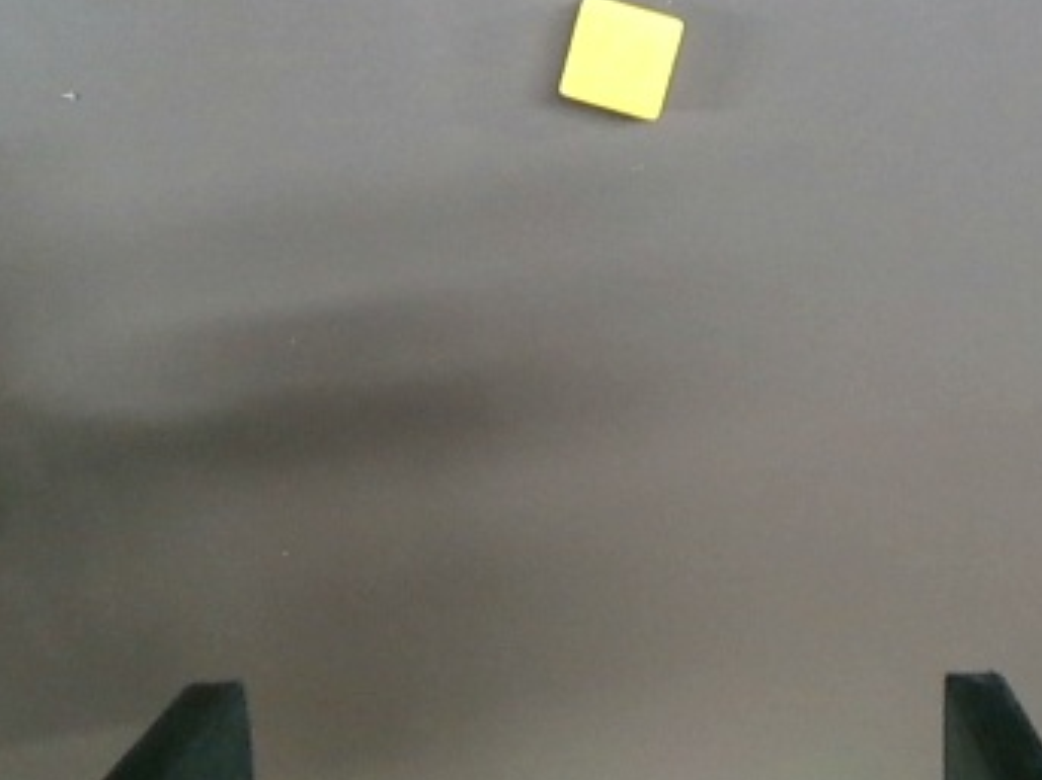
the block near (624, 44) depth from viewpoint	23 in
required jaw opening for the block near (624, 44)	2 in
